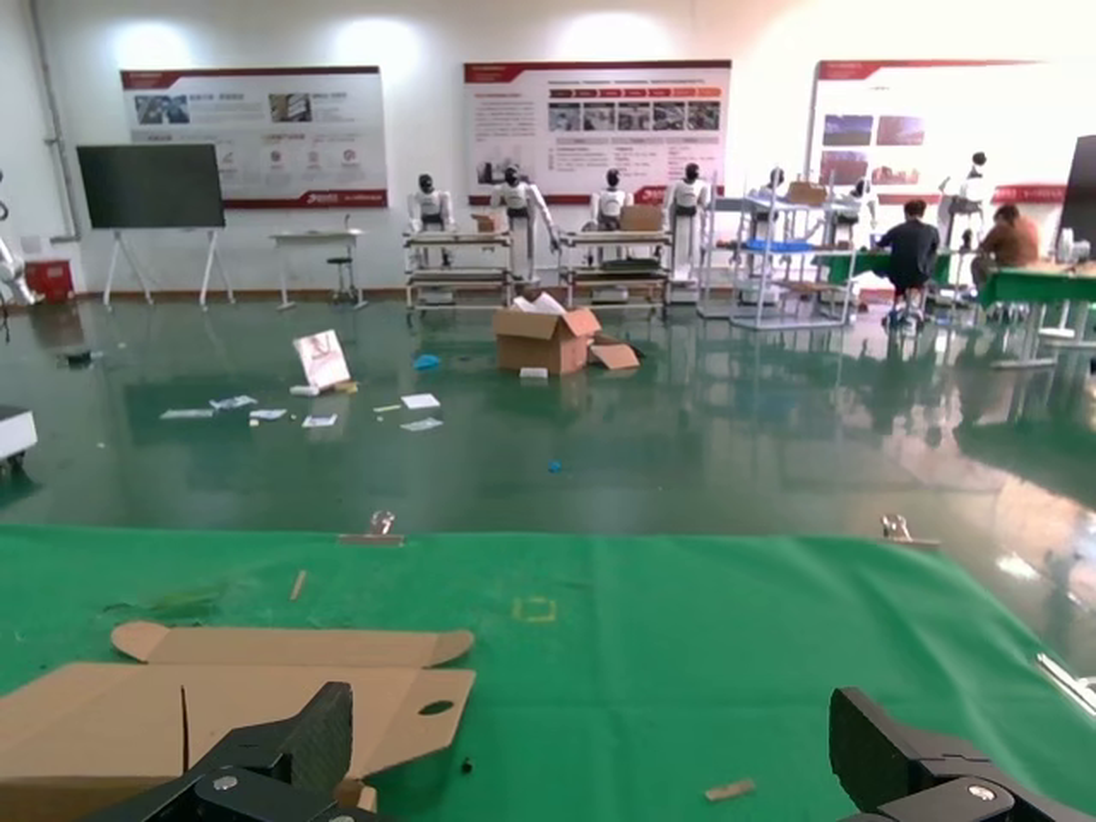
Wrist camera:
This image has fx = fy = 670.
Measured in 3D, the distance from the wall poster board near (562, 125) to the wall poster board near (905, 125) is 133.7 in.
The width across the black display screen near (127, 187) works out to 31.5 in.
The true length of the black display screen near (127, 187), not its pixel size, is 51.2 in.
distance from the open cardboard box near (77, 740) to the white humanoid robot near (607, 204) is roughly 271.3 in
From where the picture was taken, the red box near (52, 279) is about 262.1 in away.
